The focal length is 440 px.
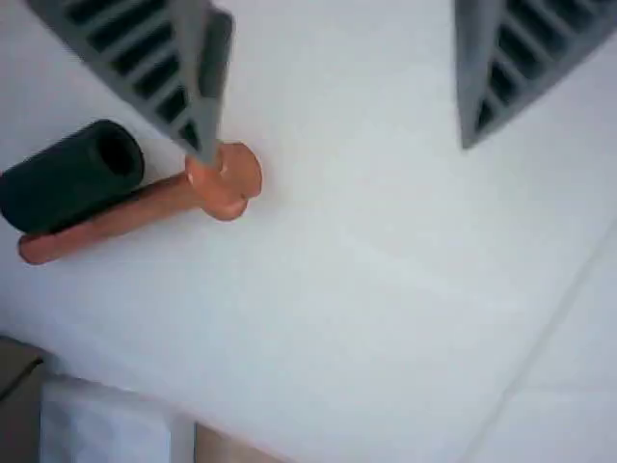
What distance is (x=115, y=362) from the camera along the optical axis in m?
0.185

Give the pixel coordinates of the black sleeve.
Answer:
[72, 173]

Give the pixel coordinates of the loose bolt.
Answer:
(136, 207)
